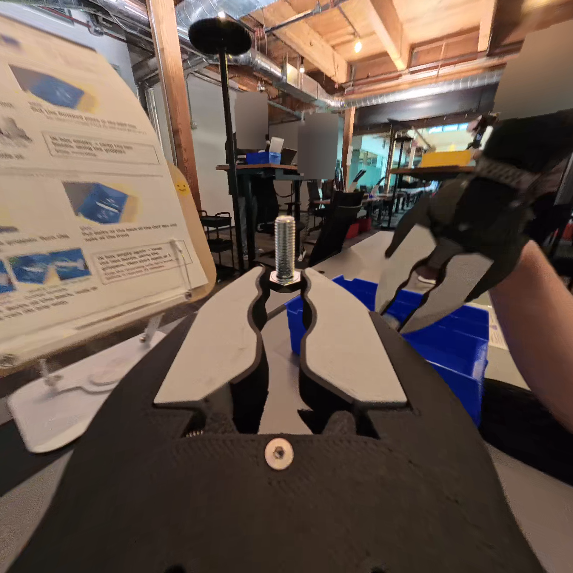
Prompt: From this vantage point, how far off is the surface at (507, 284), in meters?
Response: 0.268 m

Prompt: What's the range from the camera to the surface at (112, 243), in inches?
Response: 12.4 in

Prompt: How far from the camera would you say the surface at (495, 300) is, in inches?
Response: 11.3 in

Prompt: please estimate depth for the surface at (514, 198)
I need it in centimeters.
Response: 19.9 cm

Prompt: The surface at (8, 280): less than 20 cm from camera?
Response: no

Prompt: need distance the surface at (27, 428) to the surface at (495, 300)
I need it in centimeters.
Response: 60.6 cm

